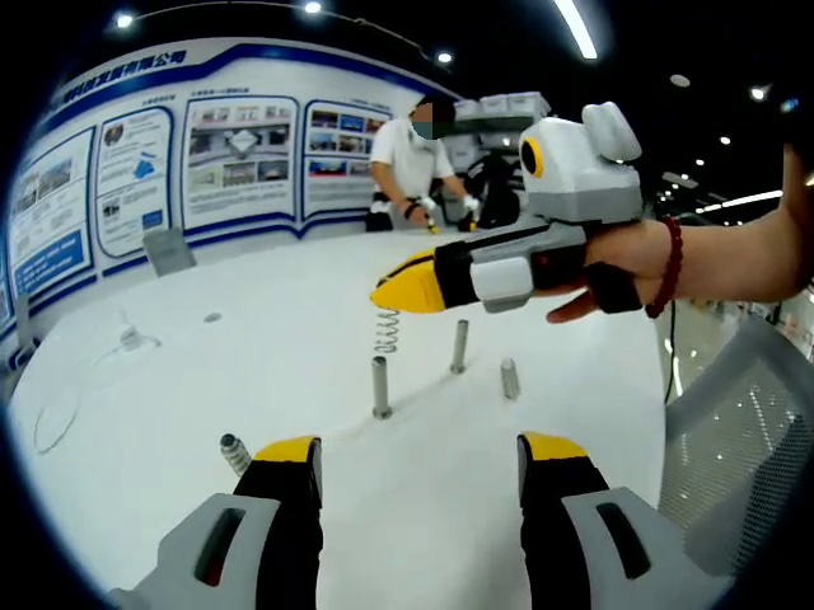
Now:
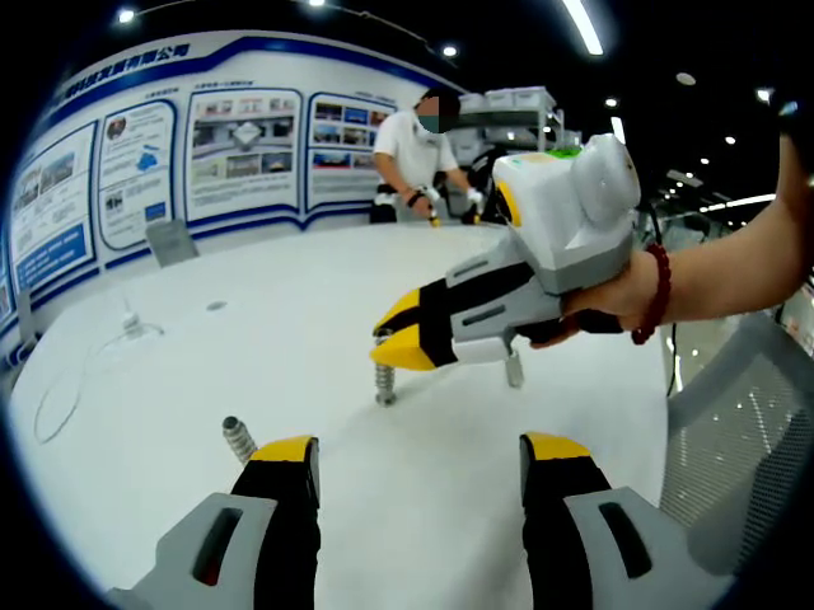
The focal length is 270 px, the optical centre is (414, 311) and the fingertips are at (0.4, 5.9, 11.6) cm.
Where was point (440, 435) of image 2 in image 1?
[436, 446]
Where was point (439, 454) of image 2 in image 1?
[435, 465]
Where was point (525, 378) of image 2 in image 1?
[521, 389]
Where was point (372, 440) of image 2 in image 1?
[369, 450]
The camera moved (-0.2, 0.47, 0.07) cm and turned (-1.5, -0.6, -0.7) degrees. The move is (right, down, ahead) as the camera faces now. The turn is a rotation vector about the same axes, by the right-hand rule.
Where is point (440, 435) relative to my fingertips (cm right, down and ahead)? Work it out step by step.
In image 1: (436, 446)
Lens distortion: small
With the camera's turn undone = (436, 446) rotated by (1.5, 0.6, 0.7) degrees = (437, 438)
Disparity in x = 437 − 440 = -3 px, too small to triangulate
Estimated depth ≈ 19.3 cm
Right of the camera ≈ 2.1 cm
Down from the camera ≈ 9.6 cm
Offset = (right, down, depth) − fingertips = (2.1, 9.6, 19.3) − (0.4, 5.9, 11.6) = (1.7, 3.7, 7.7) cm
Between the fingers? no
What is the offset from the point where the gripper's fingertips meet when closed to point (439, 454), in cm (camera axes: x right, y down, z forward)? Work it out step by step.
In image 1: (435, 465)
Lens distortion: too large to triangulate
Estimated depth ≈ 17.7 cm
Right of the camera ≈ 1.9 cm
Down from the camera ≈ 10.5 cm
Offset = (right, down, depth) − fingertips = (1.9, 10.5, 17.7) − (0.4, 5.9, 11.6) = (1.5, 4.6, 6.1) cm
Between the fingers? no
